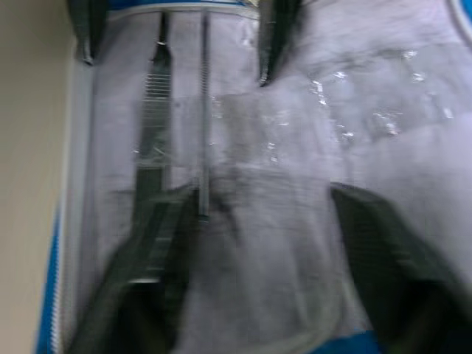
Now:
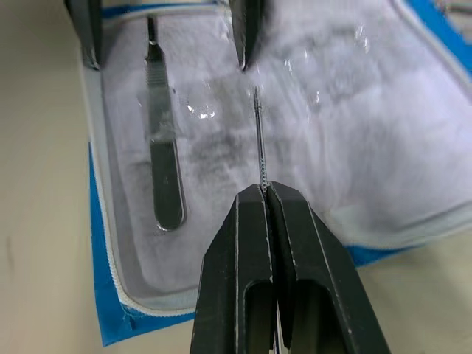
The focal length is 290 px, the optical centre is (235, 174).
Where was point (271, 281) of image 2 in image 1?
on the gripper
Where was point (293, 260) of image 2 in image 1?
on the gripper
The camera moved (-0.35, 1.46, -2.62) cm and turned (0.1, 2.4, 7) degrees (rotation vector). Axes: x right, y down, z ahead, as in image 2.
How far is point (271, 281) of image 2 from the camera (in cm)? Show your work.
Match in image 1: it moves with the camera, so can't triangulate
Depth ≈ 5.6 cm
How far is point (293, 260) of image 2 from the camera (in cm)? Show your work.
Match in image 1: it moves with the camera, so can't triangulate
Depth ≈ 6.0 cm
